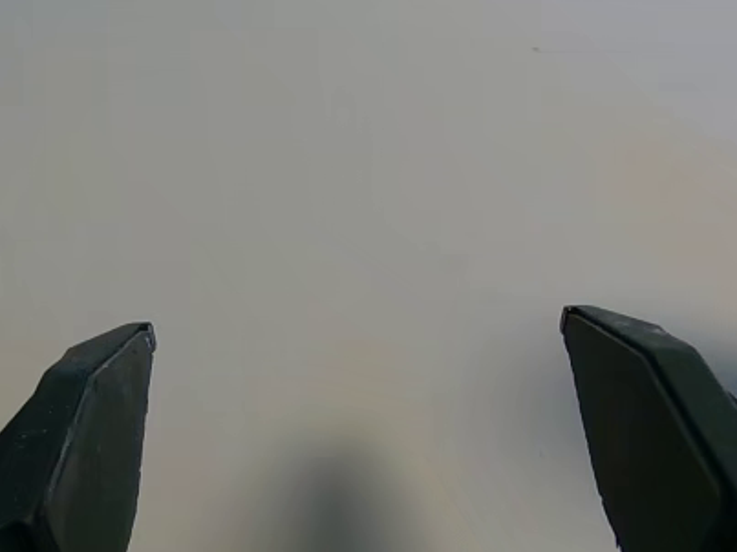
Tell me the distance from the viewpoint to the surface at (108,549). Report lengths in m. It's about 0.090 meters away.
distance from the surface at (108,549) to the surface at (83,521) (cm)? Best guess: 1.0 centimeters.
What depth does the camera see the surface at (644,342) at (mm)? About 100 millimeters.
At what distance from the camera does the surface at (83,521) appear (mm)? Maybe 82 millimeters.
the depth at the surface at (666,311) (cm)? Close to 19.1 centimeters.
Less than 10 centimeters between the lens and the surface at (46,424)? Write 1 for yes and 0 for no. 1
